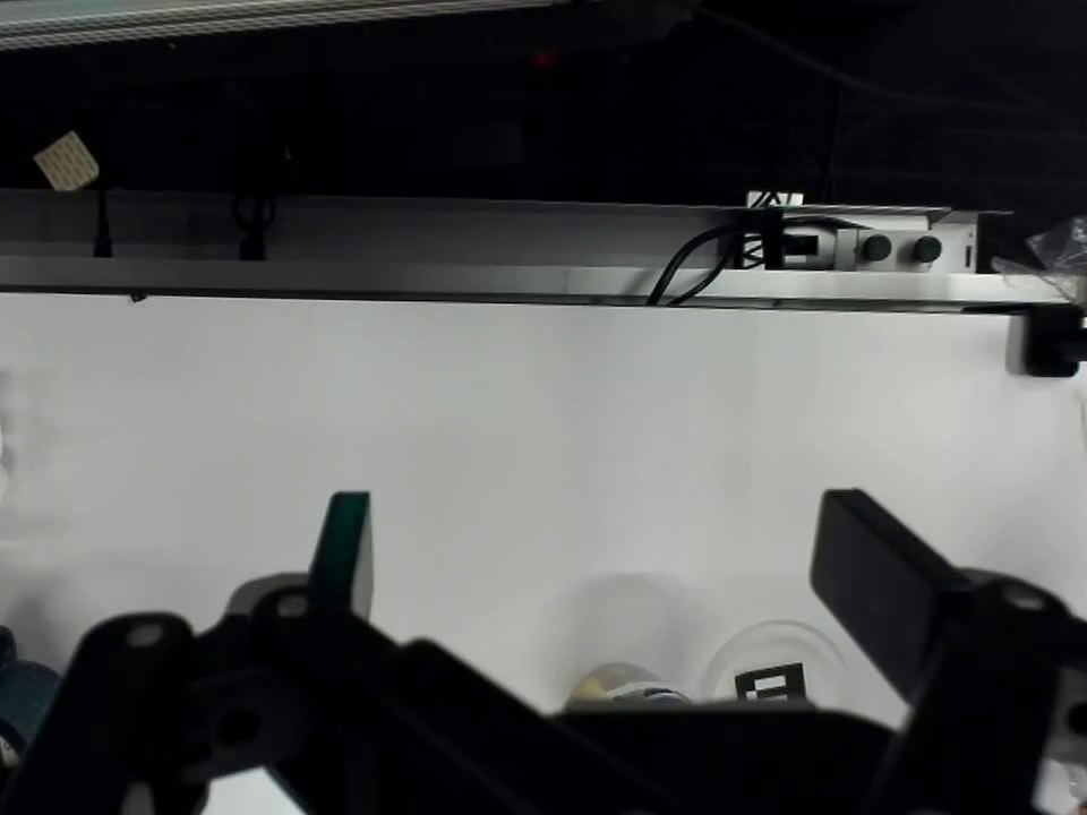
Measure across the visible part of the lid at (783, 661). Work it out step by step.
Actual size ≈ 10.4 cm
Endpoints: (712, 658), (844, 665)
Size in the image = √((844 - 712)² + (665 - 658)²) = 132 px
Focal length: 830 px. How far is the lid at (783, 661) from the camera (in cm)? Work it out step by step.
Depth = focal length · actual size / size in the image = 830 · 10.4 / 132 = 65.4 cm
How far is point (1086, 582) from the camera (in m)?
0.646
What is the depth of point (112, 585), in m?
0.612
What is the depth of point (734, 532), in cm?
63.1
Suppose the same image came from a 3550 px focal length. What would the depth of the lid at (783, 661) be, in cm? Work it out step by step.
Depth = focal length · actual size / size in the image = 3550 · 10.4 / 132 = 279.7 cm
